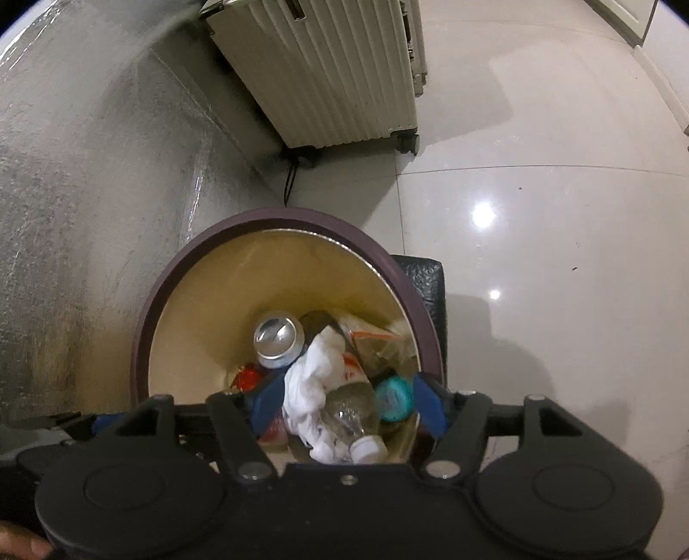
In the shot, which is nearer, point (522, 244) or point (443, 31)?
point (522, 244)

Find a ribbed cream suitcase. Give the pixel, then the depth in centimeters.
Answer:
(345, 82), 55.1 centimeters

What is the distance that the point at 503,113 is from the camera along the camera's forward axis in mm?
730

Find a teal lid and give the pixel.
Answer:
[394,399]

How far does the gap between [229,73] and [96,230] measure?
18.11 inches

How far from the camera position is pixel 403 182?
29.81 inches

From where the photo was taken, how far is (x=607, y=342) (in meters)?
0.557

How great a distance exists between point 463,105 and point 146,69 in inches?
31.83

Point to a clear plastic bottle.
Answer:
(351, 416)

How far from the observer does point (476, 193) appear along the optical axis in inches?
27.79

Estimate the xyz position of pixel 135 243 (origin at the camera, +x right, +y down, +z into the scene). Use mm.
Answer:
(-259, -68, 318)

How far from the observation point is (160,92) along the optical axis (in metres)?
0.330

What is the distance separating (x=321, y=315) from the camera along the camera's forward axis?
1.162 ft

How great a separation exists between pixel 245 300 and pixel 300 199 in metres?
0.571

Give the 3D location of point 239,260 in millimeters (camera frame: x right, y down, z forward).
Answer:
(-96, -33, 260)

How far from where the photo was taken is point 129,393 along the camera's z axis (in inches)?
11.26

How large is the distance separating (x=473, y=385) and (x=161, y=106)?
2.477 feet

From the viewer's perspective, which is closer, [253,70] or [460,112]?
[253,70]

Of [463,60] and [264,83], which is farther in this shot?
[463,60]

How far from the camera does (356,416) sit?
0.289m
